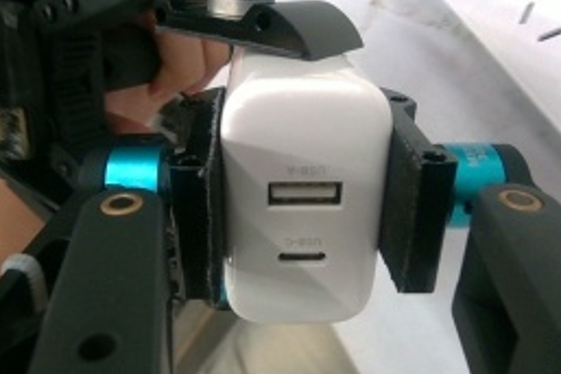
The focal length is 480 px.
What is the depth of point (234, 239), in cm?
9.9
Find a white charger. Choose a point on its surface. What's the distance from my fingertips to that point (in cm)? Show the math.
Where the fingertips would meet: pixel (292, 180), depth ≈ 11.2 cm
White charger: pixel (300, 208), depth ≈ 9.8 cm
Forward = object depth − fingertip depth = 9.8 − 11.2 = -1.4 cm
Right of the fingertips ≈ 0.0 cm
Down from the fingertips ≈ 0.5 cm
Straight-line distance = √(forward² + right² + down²) = √((-1.4)² + 0.0² + 0.5²) = 1.5 cm
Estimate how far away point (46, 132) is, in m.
0.153
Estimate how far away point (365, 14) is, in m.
0.283
